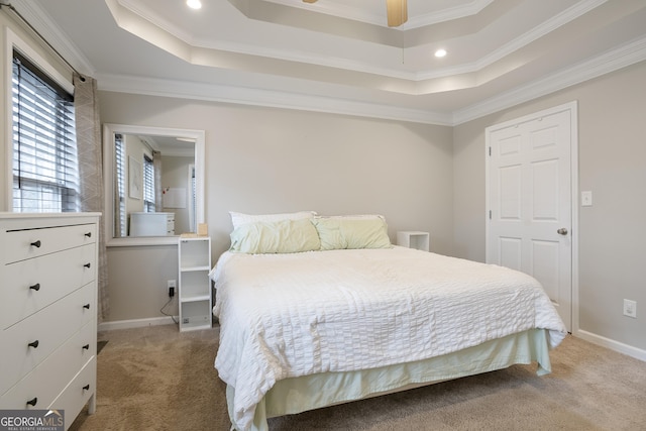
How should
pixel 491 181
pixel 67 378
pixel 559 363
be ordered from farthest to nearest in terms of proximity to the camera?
1. pixel 491 181
2. pixel 559 363
3. pixel 67 378

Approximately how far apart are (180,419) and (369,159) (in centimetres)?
286

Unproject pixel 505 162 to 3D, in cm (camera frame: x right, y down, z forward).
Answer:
(193, -57, 309)

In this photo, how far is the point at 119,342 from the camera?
2.33m

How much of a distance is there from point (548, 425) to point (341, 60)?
295 centimetres

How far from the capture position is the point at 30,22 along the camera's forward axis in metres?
1.73

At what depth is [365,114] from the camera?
3.37 meters

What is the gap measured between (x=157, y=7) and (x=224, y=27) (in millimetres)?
452

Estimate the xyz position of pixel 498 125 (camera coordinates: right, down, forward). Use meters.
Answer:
(1.89, -0.97, 3.16)

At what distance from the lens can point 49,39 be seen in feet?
6.29

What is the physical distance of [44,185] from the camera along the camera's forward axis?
6.52 ft

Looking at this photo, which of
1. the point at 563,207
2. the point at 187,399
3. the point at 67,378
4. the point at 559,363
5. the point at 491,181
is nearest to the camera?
the point at 67,378

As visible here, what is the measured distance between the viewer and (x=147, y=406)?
5.10 feet

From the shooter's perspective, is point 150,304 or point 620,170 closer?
point 620,170

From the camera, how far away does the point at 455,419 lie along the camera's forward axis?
1436 millimetres

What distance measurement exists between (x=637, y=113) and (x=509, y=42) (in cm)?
106

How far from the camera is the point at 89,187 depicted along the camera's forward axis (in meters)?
2.28

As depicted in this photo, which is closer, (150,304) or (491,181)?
(150,304)

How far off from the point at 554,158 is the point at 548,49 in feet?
3.02

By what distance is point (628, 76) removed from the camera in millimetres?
2150

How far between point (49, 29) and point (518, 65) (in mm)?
3474

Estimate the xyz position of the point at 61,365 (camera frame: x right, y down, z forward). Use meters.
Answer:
(-1.07, 0.61, 1.19)

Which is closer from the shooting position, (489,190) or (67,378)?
(67,378)
